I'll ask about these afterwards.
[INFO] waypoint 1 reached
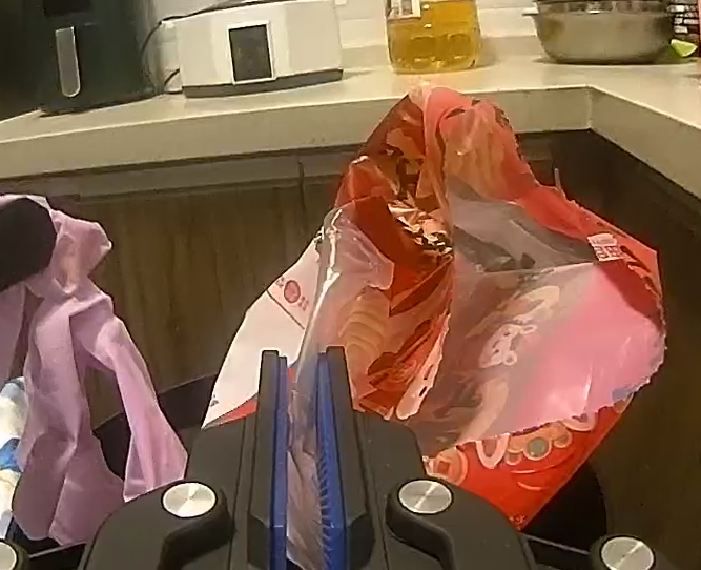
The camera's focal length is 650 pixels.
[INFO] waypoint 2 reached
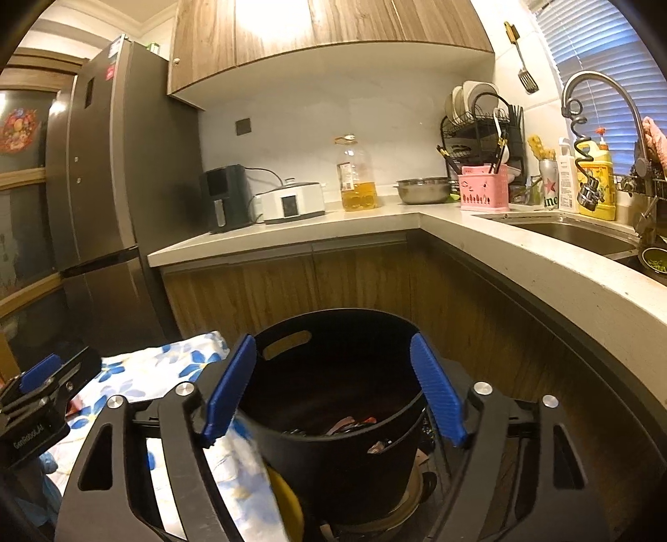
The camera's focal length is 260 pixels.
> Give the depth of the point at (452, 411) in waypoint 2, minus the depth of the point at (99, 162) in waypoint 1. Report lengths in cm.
-67.2 cm
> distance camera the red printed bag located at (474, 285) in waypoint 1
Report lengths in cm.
16.0 cm
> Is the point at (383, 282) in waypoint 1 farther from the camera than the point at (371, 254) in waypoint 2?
no
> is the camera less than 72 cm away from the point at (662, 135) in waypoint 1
yes
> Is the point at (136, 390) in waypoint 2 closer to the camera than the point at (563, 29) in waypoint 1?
yes
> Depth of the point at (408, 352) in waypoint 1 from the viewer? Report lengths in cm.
15.4 cm
